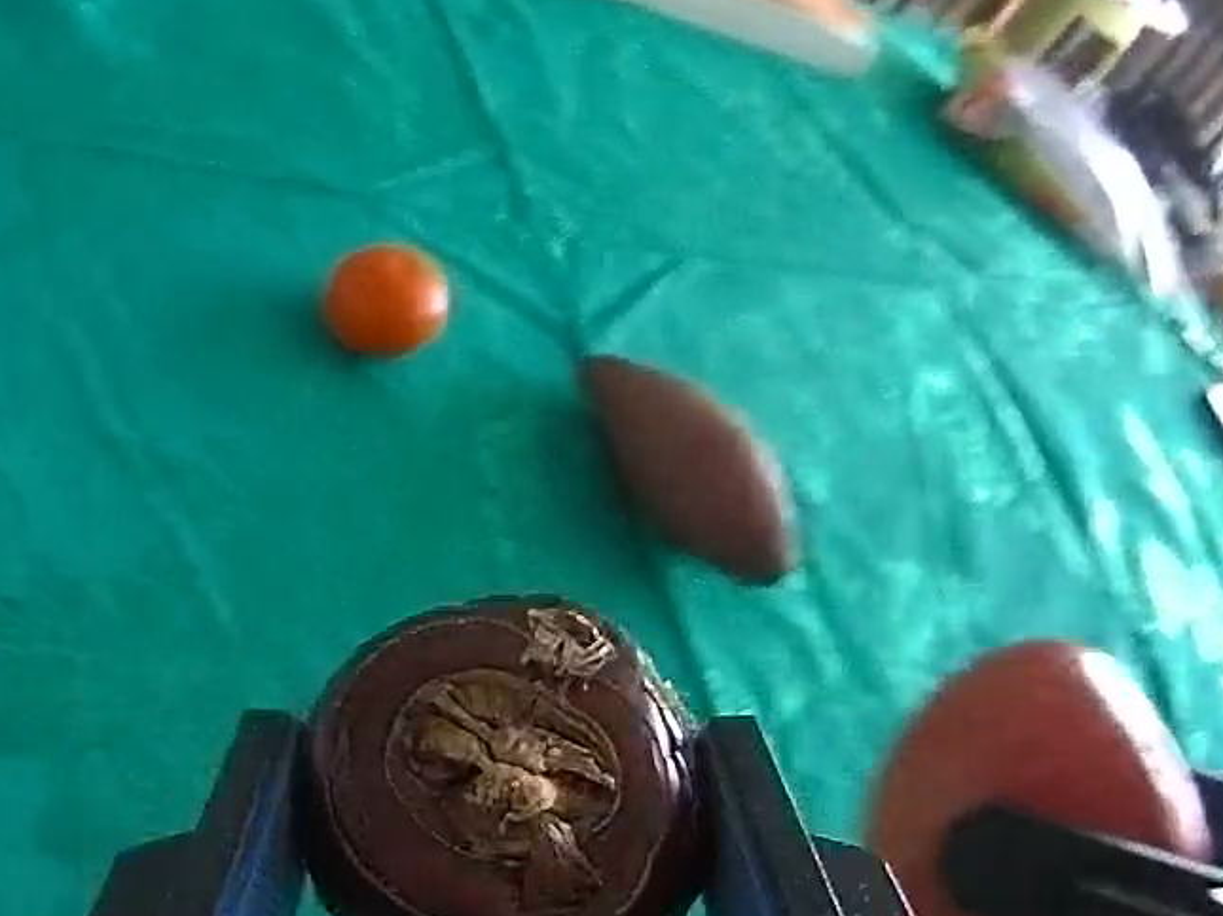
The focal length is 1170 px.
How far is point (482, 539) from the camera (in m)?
0.313
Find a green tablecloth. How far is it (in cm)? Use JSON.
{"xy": [55, 368], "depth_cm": 28.3}
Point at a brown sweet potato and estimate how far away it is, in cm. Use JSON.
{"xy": [691, 467], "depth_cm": 32.8}
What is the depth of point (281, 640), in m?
0.267
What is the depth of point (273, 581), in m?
0.276
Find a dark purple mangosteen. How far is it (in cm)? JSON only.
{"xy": [501, 824], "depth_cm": 10.2}
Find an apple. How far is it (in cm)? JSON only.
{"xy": [1041, 805], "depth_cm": 17.1}
